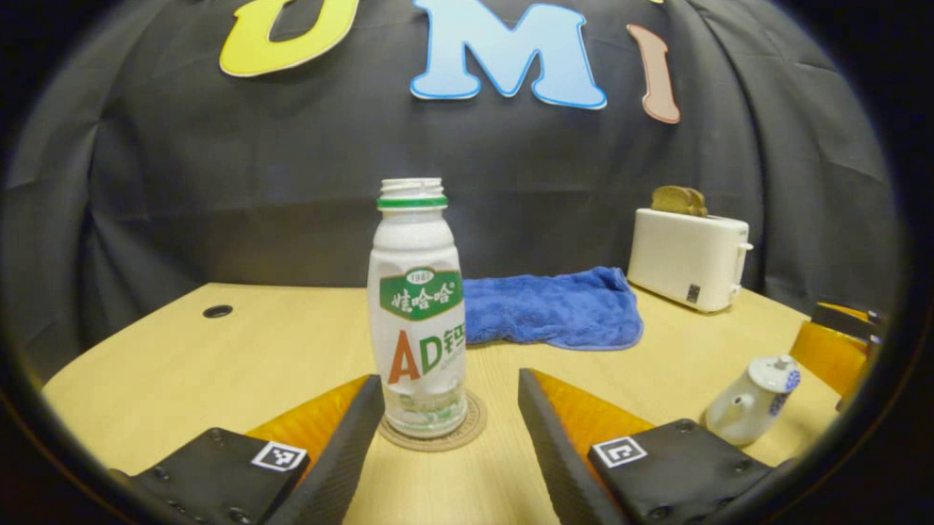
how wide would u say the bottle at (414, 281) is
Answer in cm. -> 5.7 centimeters
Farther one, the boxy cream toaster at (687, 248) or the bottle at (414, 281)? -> the boxy cream toaster
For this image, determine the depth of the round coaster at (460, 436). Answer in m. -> 0.202 meters
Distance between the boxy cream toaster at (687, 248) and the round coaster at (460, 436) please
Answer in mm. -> 494 millimeters
